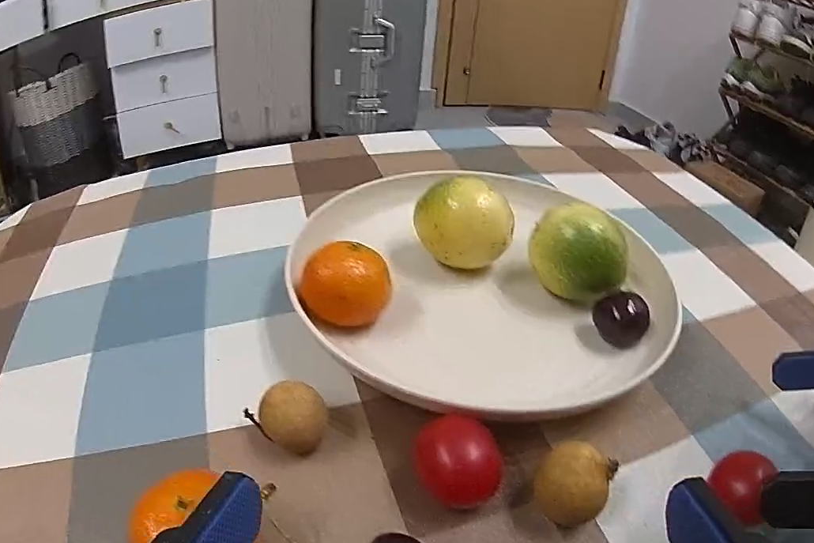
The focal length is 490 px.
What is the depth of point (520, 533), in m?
0.181
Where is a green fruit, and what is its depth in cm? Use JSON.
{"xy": [578, 262], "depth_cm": 26.3}
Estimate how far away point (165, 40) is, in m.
1.112
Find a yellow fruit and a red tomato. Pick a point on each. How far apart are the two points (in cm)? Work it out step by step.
Yellow fruit: pixel (465, 222), depth ~ 27.9 cm
Red tomato: pixel (457, 459), depth ~ 17.3 cm
Offset in the image plane ~ 11.1 cm
Depth offset = 27.9 - 17.3 = 10.6 cm
Distance = sqrt(offset in the image plane**2 + depth offset**2) = sqrt(11.1**2 + 10.6**2) = 15.3 cm
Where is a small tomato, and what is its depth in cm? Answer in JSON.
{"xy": [741, 484], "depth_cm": 17.3}
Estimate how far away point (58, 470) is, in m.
0.164
